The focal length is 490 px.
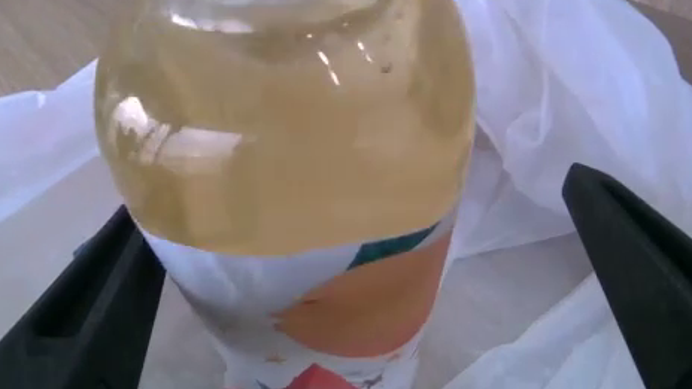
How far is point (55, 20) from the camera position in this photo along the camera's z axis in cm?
37.9

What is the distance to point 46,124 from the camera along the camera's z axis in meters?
0.153

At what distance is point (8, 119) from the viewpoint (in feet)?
0.481

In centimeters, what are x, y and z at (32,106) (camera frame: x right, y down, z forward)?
(-9.8, -2.8, 14.9)

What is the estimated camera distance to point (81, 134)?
0.161 m

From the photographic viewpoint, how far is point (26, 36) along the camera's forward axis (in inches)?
14.35

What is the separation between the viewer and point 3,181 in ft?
0.501

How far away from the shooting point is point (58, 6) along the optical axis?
39.3cm

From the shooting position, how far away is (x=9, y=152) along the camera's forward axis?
0.150 metres

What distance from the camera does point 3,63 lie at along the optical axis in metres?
0.343
